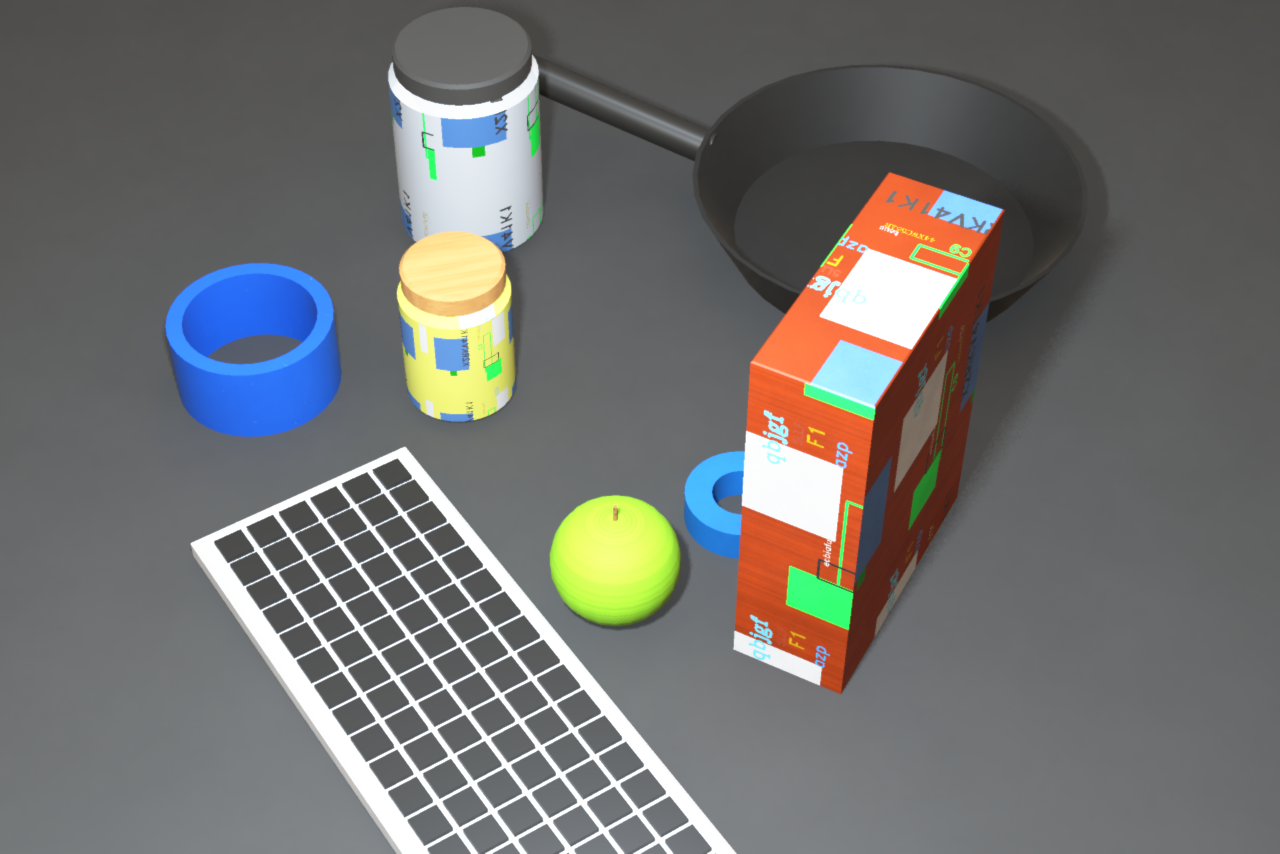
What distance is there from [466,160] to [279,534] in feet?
0.856

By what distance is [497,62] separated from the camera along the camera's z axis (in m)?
1.222

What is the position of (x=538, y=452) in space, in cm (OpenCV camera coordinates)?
(-5.7, 1.4, 118.6)

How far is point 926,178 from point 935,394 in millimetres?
363

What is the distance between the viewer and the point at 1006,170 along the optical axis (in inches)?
53.00

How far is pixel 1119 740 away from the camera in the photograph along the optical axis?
1048 mm

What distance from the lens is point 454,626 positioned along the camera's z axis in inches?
42.34

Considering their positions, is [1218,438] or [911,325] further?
[1218,438]

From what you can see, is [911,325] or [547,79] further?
[547,79]

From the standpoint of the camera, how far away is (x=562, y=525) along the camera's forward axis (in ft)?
3.543

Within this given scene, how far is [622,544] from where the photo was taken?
105.8cm

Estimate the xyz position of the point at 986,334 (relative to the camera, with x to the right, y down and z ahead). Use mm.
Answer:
(206, -55, 1256)

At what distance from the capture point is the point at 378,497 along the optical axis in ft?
3.733

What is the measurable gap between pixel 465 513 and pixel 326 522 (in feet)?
0.250

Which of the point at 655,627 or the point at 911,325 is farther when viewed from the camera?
the point at 655,627

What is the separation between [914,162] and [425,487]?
16.47 inches

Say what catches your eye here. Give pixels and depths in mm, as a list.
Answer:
- keyboard [441,678]: 1056 mm

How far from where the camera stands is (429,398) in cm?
118.7
